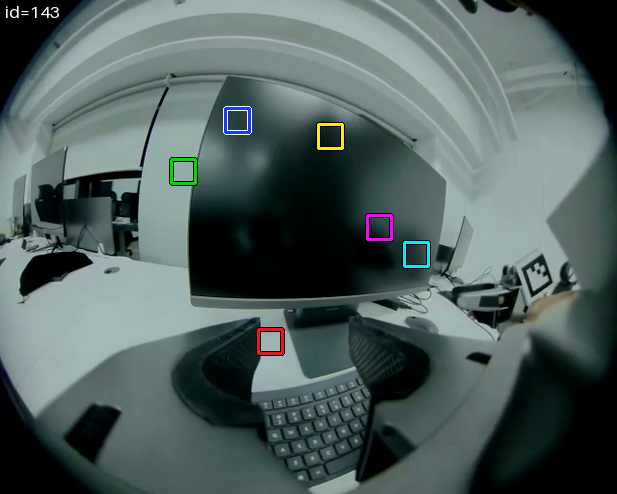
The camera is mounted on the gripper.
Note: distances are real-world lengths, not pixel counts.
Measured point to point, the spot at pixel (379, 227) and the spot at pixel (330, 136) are one hundred sixty-five millimetres apart.
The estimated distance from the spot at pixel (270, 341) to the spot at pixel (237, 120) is three hundred seventy-two millimetres.
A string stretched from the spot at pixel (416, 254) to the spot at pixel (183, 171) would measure eight hundred thirty-five millimetres.
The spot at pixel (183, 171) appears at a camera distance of four hundred forty-three millimetres.
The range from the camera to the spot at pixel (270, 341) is two hundred sixty-two millimetres.
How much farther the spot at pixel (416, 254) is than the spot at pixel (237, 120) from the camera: one hundred fifty-eight millimetres.
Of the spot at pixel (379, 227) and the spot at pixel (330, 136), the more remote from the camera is the spot at pixel (379, 227).
